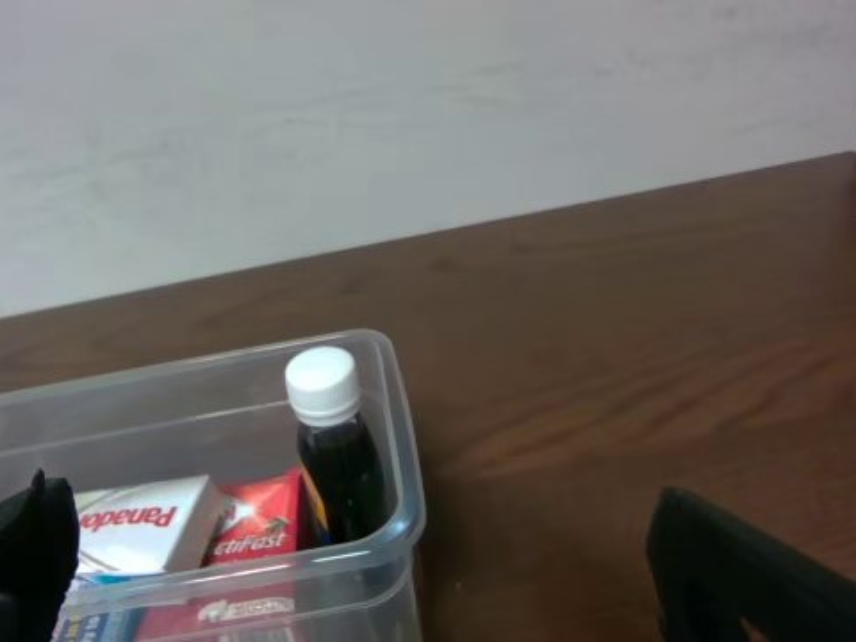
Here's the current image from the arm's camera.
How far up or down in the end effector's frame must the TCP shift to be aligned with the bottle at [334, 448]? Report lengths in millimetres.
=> down by 69
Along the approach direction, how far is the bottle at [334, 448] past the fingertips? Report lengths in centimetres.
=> 11.3
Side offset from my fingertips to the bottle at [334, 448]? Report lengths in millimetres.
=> left by 11
